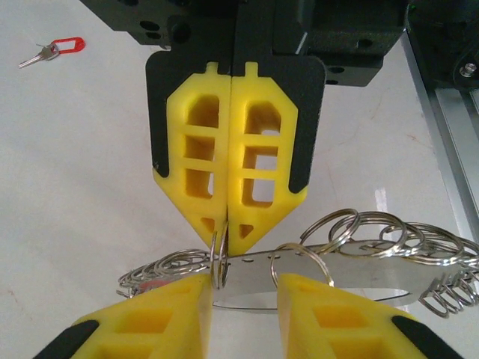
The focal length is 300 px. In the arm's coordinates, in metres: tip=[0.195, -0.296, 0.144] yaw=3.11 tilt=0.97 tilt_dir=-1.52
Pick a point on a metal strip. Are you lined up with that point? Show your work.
Metal strip: at (359, 271)
Spot straight below the gripper: (251, 297)
Offset right in the image ≈ 0.041 m
Offset up in the image ≈ 0.007 m
Image right, in the arm's axes = (cos(yaw), sin(yaw)) = (cos(3.11), sin(3.11)) = (-1.000, 0.032)
Image up, in the arm's axes = (-sin(yaw), cos(yaw)) = (-0.032, -1.000)
Move = offset right × image right + offset up × image up = 0.041 × (-1.000, 0.032) + 0.007 × (-0.032, -1.000) = (-0.041, -0.006) m
Target = tip + move = (0.195, -0.296) + (-0.041, -0.006) = (0.154, -0.302) m
Length of the move = √((-0.041)² + (-0.006)²) = 0.041 m
Lined up (within 0.02 m)? 0.041 ≥ 0.02, so no
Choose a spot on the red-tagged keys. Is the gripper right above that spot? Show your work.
Red-tagged keys: at (54, 51)
Spot straight below the gripper: (251, 297)
Offset right in the image ≈ -0.256 m
Offset up in the image ≈ 0.312 m
Image right, in the arm's axes = (cos(yaw), sin(yaw)) = (cos(3.11), sin(3.11)) = (-1.000, 0.032)
Image up, in the arm's axes = (-sin(yaw), cos(yaw)) = (-0.032, -1.000)
Move = offset right × image right + offset up × image up = -0.256 × (-1.000, 0.032) + 0.312 × (-0.032, -1.000) = (0.246, -0.320) m
Target = tip + move = (0.195, -0.296) + (0.246, -0.320) = (0.441, -0.616) m
Length of the move = √(0.246² + (-0.320)²) = 0.404 m
Lined up (within 0.02 m)? 0.404 ≥ 0.02, so no
